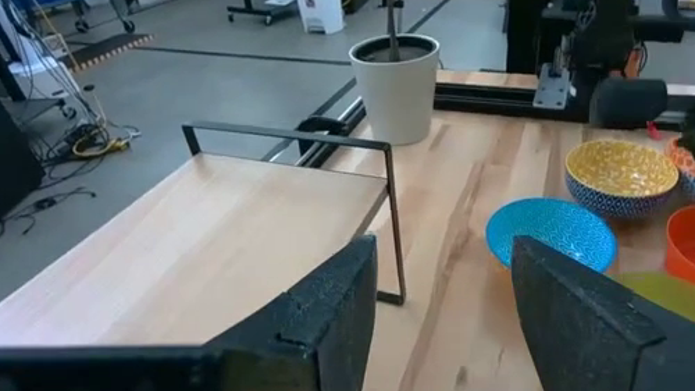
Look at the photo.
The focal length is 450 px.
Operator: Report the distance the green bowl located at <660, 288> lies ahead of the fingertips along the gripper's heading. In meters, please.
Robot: 0.244 m
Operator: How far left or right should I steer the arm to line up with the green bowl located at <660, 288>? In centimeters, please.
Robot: 21.7 cm right
